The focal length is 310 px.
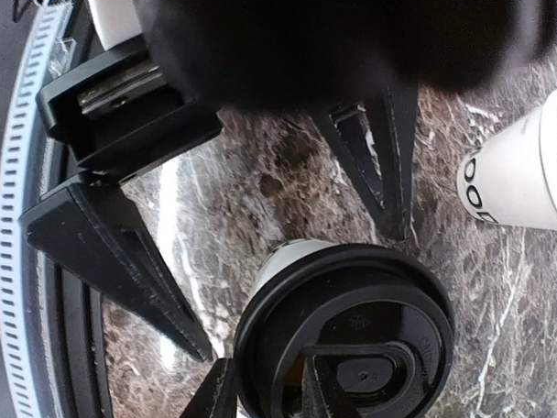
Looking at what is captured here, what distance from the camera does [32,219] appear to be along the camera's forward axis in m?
0.062

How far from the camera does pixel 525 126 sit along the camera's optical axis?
13.9 cm

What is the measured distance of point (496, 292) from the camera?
0.731 feet

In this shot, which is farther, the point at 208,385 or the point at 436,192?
the point at 436,192

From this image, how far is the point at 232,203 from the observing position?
0.723 feet

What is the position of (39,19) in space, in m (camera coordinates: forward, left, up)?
(0.222, 0.251, 0.201)

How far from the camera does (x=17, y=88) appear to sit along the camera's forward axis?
0.713ft

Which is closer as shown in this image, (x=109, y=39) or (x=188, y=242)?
(x=109, y=39)

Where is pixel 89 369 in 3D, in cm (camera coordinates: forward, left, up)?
(20.8, 15.9, -13.7)

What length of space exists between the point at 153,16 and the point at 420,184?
0.753ft

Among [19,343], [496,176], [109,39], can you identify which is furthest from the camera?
[19,343]

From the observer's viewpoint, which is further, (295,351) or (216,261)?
(216,261)

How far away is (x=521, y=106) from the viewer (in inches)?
9.28

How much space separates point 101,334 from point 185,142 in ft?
0.628

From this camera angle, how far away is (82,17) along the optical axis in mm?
225

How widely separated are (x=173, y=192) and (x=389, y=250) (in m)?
0.166

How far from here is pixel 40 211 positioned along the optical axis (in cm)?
6.3

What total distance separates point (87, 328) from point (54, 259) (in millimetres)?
190

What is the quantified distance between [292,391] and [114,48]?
0.115m

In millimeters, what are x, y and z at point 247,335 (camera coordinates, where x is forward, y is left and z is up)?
(98, 10, -42)

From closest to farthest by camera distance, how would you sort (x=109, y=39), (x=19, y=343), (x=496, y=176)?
(x=109, y=39)
(x=496, y=176)
(x=19, y=343)

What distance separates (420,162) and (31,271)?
336 mm

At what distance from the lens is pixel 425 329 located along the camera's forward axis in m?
0.092
